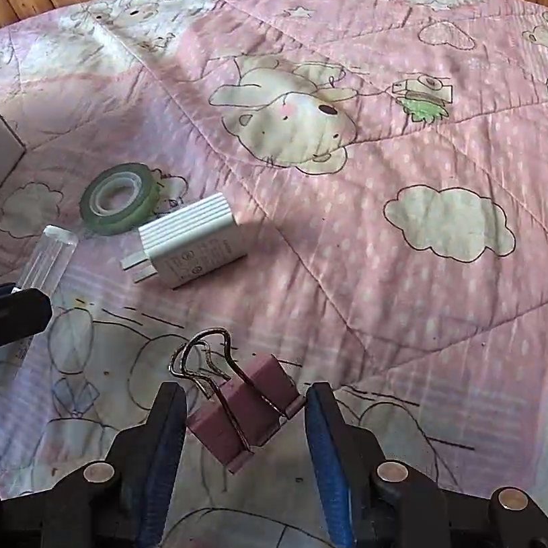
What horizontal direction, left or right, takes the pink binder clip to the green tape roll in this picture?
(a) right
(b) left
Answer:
(b)
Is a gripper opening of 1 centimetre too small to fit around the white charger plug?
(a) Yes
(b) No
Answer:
(a)
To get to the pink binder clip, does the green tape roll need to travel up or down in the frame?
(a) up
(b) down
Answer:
(b)
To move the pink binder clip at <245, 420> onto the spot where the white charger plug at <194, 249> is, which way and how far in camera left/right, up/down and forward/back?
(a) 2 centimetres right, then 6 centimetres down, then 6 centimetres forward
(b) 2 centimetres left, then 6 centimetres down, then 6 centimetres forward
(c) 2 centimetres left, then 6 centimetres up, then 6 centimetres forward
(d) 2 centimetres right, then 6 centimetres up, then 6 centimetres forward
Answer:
(c)
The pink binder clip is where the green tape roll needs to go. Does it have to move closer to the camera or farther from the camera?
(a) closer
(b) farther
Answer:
(a)
